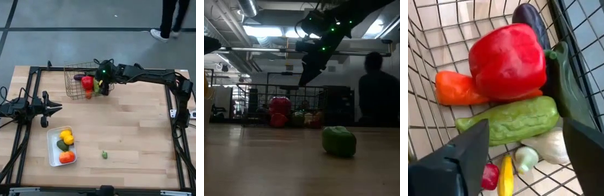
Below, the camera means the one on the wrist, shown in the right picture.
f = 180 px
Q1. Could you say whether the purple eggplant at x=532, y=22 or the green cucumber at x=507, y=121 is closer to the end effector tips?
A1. green cucumber

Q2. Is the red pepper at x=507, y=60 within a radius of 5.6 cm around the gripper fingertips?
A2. no

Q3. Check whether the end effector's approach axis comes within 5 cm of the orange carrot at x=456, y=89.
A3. no

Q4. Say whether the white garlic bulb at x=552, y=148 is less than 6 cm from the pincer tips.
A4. no

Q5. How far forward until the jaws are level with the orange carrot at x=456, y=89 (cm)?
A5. 10.2

